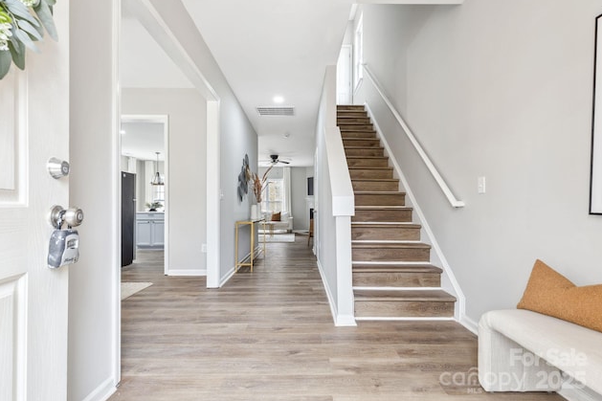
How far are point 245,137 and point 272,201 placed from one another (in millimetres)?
6341

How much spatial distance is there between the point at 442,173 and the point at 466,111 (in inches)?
22.7

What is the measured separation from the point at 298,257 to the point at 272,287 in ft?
6.41

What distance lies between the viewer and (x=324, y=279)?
3.43 meters

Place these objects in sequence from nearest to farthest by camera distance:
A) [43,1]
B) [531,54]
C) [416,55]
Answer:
[43,1] → [531,54] → [416,55]

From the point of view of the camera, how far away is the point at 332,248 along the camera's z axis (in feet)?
8.82

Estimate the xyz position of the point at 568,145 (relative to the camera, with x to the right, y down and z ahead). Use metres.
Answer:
(1.33, -0.27, 1.50)

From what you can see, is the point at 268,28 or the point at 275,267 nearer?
the point at 268,28

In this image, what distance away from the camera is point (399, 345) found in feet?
6.56

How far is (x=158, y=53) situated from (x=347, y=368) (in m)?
3.36

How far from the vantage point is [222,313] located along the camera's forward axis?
2.62 metres

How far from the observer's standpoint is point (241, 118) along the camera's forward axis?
4.81 meters

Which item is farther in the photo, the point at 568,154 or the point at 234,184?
the point at 234,184

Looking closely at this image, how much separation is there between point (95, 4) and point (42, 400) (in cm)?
157

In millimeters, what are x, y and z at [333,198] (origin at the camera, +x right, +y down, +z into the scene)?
(256, -15, 2389)

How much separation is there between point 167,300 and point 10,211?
2483mm

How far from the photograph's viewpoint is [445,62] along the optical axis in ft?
8.68

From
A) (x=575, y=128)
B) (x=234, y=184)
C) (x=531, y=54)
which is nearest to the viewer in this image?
(x=575, y=128)

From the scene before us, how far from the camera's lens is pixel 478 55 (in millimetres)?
2201

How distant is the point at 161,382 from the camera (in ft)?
5.34

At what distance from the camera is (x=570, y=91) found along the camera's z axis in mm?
1486

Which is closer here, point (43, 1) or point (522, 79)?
point (43, 1)

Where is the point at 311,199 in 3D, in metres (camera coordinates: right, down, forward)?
(0.38, -0.03, 10.99)
